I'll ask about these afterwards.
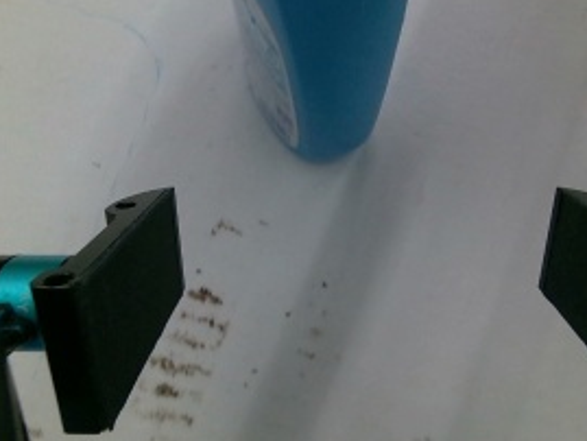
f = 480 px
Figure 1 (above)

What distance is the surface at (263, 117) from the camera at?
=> 9.4in
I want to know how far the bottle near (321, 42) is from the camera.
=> 5.2in
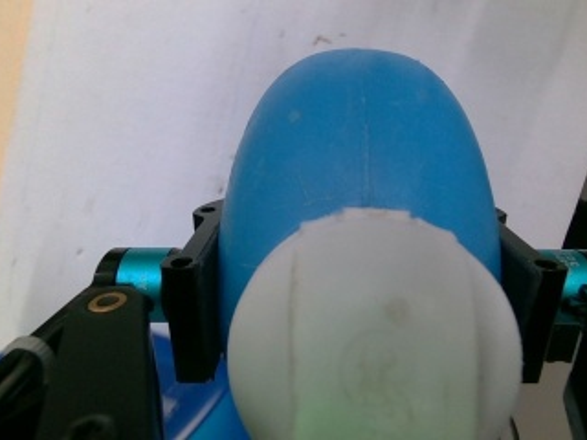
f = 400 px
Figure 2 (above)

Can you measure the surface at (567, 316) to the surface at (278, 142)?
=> 2.8in
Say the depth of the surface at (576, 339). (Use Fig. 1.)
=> 8.5in
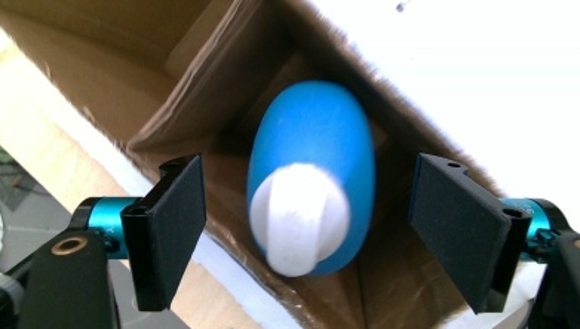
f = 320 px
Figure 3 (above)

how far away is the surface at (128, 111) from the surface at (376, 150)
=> 7.9in
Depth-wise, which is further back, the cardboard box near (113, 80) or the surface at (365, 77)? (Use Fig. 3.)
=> the cardboard box near (113, 80)
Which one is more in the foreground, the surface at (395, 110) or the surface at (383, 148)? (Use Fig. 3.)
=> the surface at (395, 110)
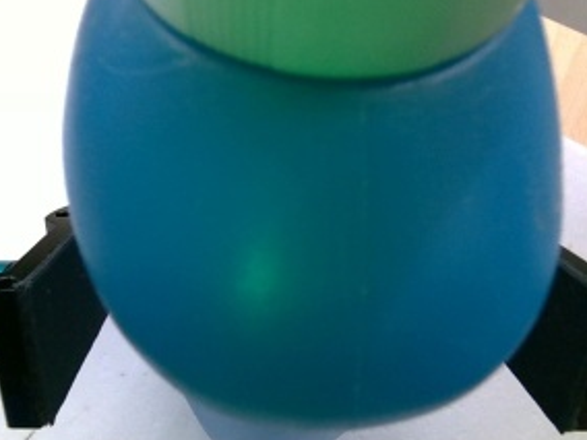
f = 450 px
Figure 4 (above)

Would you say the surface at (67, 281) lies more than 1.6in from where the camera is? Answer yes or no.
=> yes
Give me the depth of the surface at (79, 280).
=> 3.3in
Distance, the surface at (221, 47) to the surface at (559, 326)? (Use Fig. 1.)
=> 8.6in
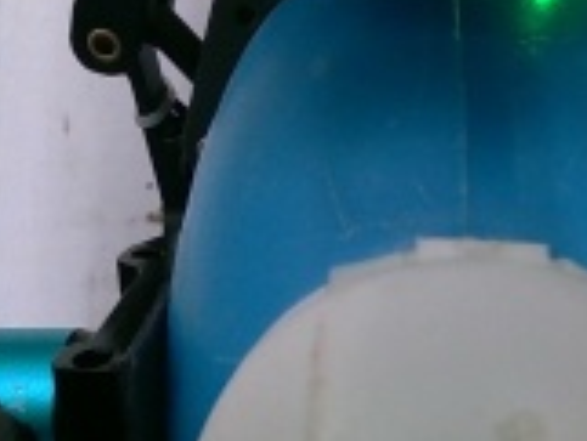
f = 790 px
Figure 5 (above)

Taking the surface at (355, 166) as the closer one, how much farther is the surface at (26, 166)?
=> 8.1in
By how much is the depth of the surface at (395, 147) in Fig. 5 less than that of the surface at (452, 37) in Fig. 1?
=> 6.5in
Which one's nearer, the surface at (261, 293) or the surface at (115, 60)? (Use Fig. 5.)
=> the surface at (261, 293)
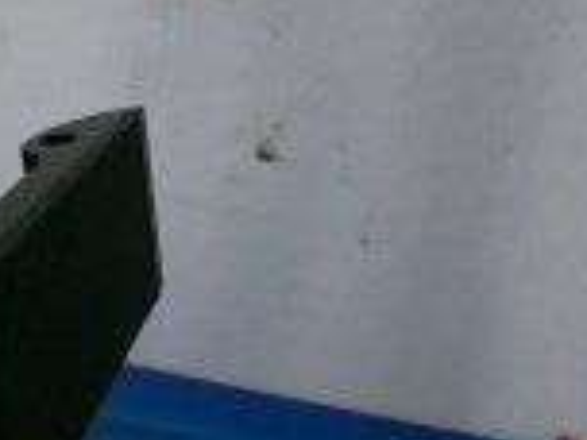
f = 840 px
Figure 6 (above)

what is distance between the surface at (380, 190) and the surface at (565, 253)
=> 2.4in
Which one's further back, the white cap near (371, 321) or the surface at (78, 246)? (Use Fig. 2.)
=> the surface at (78, 246)
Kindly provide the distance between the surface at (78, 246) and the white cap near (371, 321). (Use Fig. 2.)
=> 15.3in
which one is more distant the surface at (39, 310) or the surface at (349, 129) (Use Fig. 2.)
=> the surface at (39, 310)
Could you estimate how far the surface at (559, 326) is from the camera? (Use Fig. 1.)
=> 8.6in
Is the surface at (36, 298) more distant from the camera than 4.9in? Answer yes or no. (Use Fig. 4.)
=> no
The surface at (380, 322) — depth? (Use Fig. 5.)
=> 2.4in
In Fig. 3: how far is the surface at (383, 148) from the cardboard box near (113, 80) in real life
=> 8.4in
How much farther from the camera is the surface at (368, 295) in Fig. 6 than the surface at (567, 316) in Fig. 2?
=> 7.7in
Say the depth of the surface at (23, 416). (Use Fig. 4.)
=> 2.8in
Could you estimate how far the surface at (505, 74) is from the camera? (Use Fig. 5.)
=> 3.1in
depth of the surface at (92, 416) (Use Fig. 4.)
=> 6.8in
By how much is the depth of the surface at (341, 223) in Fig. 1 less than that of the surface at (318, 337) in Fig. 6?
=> 2.0in
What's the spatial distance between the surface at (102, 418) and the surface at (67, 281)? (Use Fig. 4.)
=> 4.8in
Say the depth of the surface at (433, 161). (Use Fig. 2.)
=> 3.1in
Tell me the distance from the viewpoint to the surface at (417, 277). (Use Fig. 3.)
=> 7.4in
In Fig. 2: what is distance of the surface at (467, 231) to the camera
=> 3.1in
